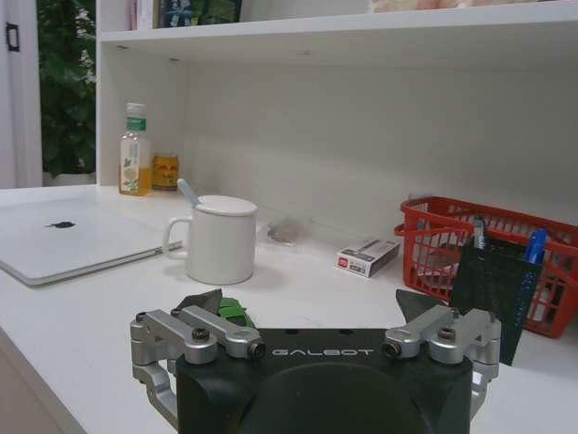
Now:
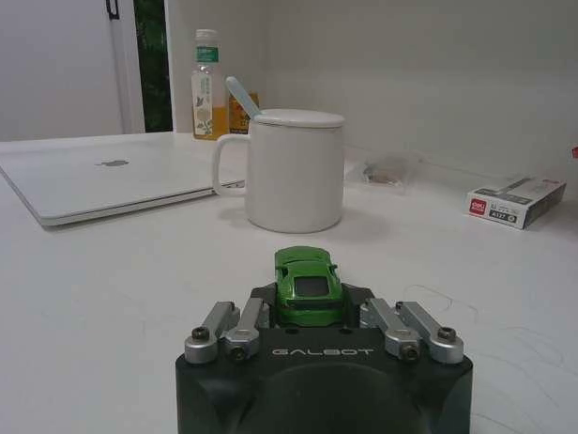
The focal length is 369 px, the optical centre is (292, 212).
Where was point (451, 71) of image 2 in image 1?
[330, 159]
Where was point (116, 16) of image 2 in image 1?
[16, 48]
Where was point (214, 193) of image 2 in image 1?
[157, 253]
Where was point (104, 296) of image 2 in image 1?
[104, 335]
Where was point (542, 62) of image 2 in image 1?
[385, 162]
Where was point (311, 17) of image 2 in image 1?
[226, 98]
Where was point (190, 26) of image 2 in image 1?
[120, 96]
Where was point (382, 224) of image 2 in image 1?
[281, 277]
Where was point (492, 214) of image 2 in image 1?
[351, 268]
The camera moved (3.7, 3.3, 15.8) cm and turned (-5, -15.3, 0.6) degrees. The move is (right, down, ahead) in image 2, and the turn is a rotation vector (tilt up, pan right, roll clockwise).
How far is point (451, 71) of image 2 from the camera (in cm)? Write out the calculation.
Match in image 1: (330, 159)
Lens distortion: small
Without the rotation = (330, 159) rotated by (5, 15.3, -0.6) degrees = (436, 120)
Disparity in y = 120 − 71 = 49 px
Pixels from centre = 120 − 212 = -92 px
Depth = (focal length × move down − pixels from centre × move ahead) ÷ disparity = (369 × 3.3 − (-92) × 15.8) ÷ 49 = (1217.7 − (-1453.6)) ÷ 49 = 2671.3 ÷ 49 = 54.5 cm
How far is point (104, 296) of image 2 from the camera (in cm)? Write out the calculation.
Match in image 1: (104, 335)
Lens distortion: small
Without the rotation = (104, 335) rotated by (5, 15.3, -0.6) degrees = (219, 292)
Disparity in x = 219 − 104 = 115 px
Pixels from centre = 219 − 292 = -73 px
Depth = (focal length × move right − pixels from centre × move ahead) ÷ disparity = (369 × 3.7 − (-73) × 15.8) ÷ 115 = (1365.3 − (-1153.4)) ÷ 115 = 2518.7 ÷ 115 = 21.9 cm
